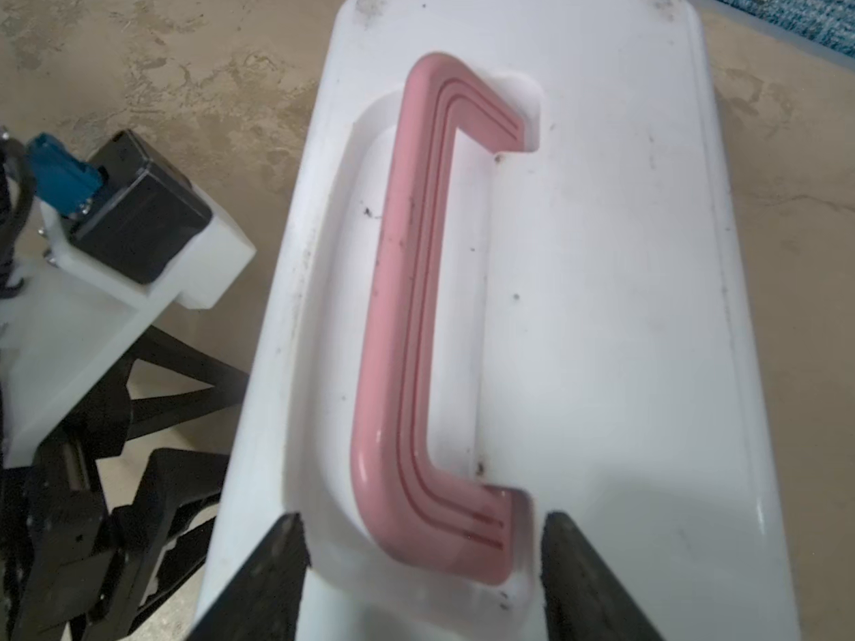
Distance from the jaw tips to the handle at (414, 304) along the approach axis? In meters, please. approximately 0.038 m
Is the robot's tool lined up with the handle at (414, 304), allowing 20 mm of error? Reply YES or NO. NO
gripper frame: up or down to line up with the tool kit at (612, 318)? up
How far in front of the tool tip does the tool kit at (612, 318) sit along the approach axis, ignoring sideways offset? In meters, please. approximately 0.047 m
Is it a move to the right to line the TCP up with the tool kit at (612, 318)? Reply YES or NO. YES
